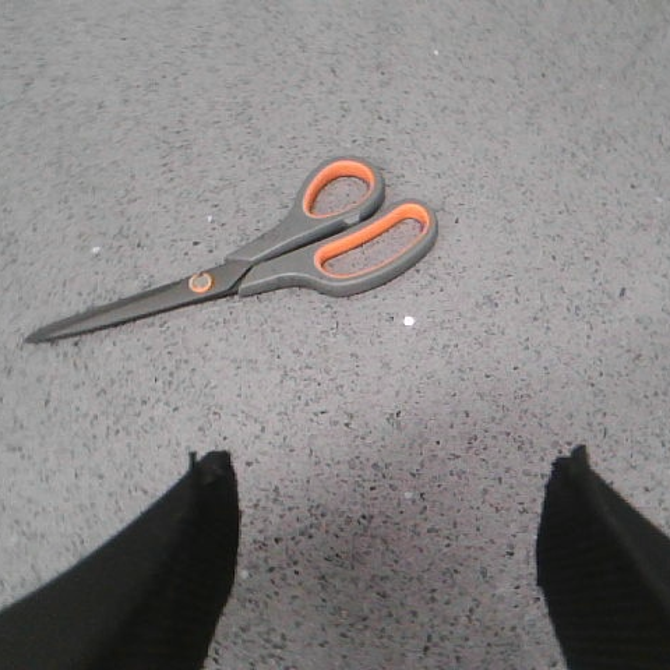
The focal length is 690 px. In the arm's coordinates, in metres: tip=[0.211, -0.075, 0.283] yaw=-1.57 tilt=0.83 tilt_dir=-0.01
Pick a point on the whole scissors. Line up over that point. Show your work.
Whole scissors: pixel (270, 253)
Where the gripper would land: (372, 593)
Error right in the picture ≈ -0.055 m
Error up in the picture ≈ 0.152 m
Picture right, in the arm's axes = (cos(yaw), sin(yaw)) = (cos(-1.57), sin(-1.57)) = (0.001, -1.000)
Picture up, in the arm's axes = (-sin(yaw), cos(yaw)) = (1.000, 0.001)
Move = error right * picture right + error up * picture up = -0.055 * (0.001, -1.000) + 0.152 * (1.000, 0.001) = (0.152, 0.055) m
Target = tip + move = (0.211, -0.075) + (0.152, 0.055) = (0.363, -0.020) m
Length of the move = sqrt(0.152^2 + 0.055^2) = 0.162 m
Lined up to begin with (within 0.02 m)? 0.162 >= 0.02, so no
